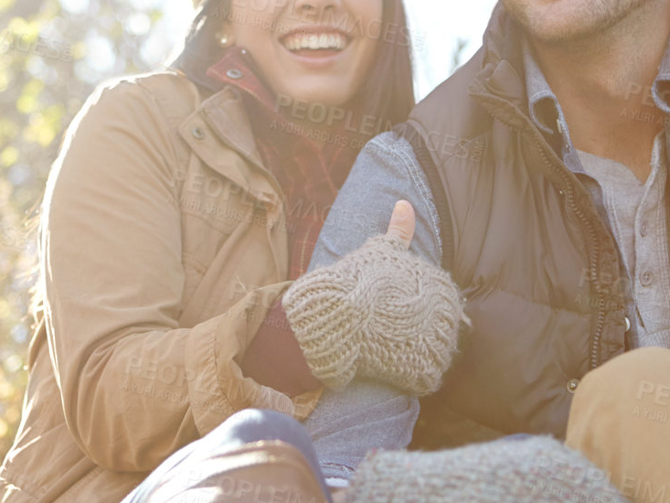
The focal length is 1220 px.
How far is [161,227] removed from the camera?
8.34ft

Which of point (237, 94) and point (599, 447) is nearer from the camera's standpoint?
point (599, 447)

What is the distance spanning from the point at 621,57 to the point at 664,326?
0.62m

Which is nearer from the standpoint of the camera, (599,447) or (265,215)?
(599,447)

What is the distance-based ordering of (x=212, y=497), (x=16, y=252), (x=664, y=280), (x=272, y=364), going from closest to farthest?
(x=212, y=497) < (x=272, y=364) < (x=664, y=280) < (x=16, y=252)

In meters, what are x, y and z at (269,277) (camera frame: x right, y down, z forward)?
(-0.14, 0.06, 2.64)

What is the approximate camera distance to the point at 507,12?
276cm

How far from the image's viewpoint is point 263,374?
2.15m

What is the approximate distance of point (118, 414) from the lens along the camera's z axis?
218cm

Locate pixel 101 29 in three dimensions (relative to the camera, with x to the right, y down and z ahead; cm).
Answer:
(-140, -133, 725)

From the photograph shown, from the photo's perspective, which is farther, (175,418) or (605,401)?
(175,418)

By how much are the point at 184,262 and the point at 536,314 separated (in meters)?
0.75

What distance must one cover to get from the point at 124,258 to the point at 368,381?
0.57m

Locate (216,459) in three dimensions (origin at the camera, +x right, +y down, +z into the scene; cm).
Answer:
(-15, 27, 157)

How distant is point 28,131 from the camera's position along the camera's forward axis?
658 cm

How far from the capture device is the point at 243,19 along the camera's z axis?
9.92 ft

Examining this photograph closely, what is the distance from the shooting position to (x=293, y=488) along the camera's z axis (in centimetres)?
154

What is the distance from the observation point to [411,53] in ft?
10.7

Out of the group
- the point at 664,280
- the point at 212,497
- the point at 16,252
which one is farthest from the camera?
the point at 16,252

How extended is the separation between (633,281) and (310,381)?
0.75 m

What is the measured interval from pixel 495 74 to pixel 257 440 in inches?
50.0

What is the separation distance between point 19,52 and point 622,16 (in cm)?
468

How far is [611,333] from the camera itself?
95.2 inches
